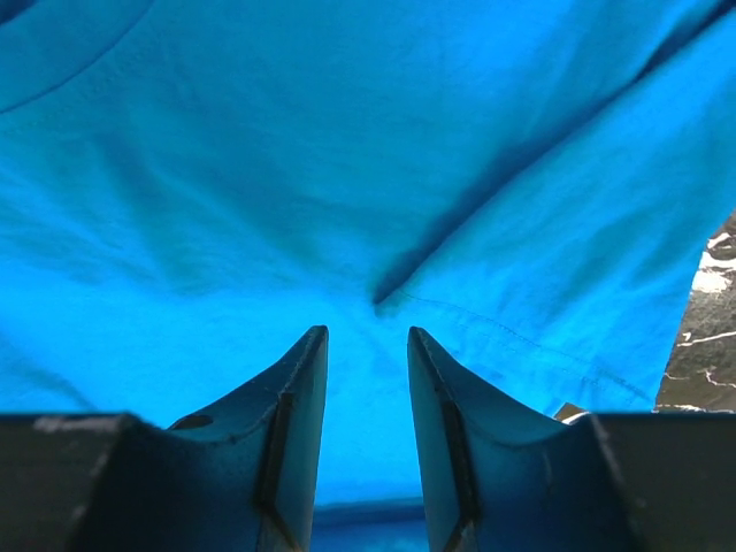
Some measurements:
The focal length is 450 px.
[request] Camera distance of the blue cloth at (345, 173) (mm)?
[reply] 138 mm
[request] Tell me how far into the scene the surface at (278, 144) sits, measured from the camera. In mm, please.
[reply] 130 mm
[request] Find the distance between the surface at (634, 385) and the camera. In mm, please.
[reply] 198 mm
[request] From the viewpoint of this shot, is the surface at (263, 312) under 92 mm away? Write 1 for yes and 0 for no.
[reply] 0
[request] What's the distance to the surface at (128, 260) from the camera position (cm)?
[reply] 15.5 cm
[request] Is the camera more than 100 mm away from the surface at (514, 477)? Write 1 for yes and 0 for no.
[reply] 0
